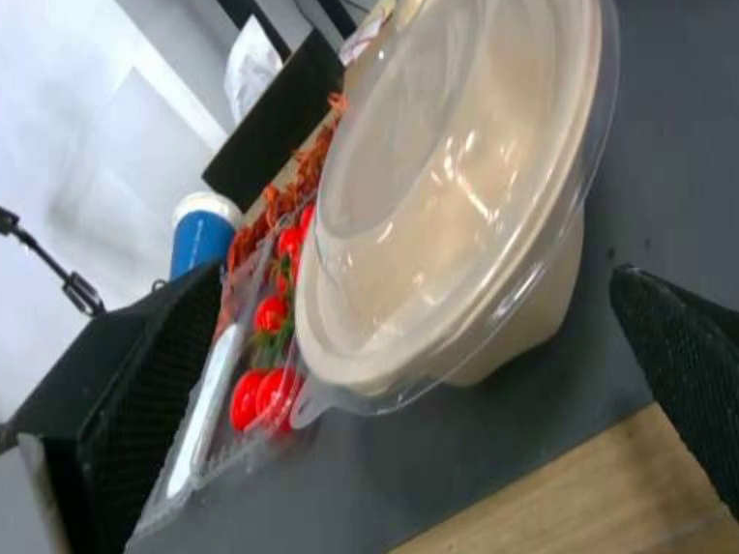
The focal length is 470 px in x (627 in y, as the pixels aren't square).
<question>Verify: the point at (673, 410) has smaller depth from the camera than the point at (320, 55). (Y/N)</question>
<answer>Y.</answer>
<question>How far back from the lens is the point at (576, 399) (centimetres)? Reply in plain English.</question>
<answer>The distance between the lens and the point at (576, 399) is 16.2 cm.</answer>
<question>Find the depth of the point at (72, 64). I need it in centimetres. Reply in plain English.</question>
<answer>The point at (72, 64) appears at a camera distance of 77.7 cm.</answer>
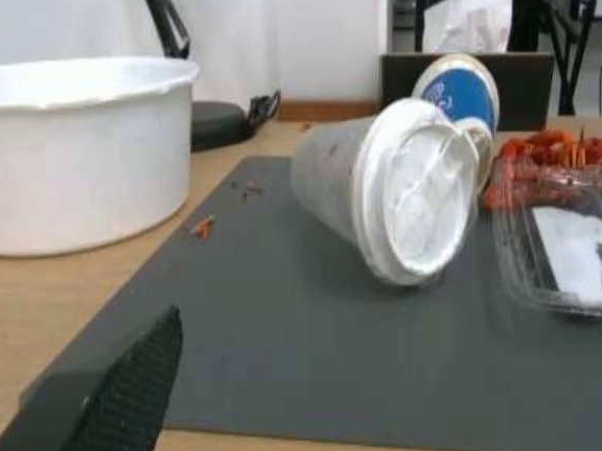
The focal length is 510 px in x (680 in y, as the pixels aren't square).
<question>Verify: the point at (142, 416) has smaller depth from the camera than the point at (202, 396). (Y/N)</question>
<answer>Y.</answer>
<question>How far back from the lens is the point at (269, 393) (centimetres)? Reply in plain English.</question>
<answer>The distance between the lens and the point at (269, 393) is 25.3 cm.</answer>
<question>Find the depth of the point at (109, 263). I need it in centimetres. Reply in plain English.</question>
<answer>The point at (109, 263) appears at a camera distance of 39.9 cm.</answer>
